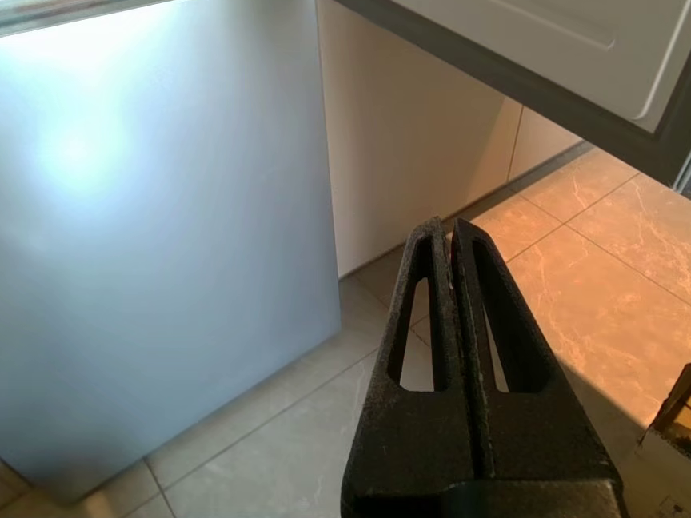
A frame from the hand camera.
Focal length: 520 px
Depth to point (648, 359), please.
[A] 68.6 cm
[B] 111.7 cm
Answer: [B] 111.7 cm
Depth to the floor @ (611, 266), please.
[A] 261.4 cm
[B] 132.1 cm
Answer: [B] 132.1 cm
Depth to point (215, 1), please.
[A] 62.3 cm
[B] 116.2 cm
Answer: [A] 62.3 cm
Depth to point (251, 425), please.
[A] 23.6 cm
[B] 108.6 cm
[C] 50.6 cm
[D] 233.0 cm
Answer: [B] 108.6 cm
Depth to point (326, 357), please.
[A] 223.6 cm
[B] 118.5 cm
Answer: [B] 118.5 cm
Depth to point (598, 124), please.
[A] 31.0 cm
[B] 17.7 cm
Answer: [A] 31.0 cm
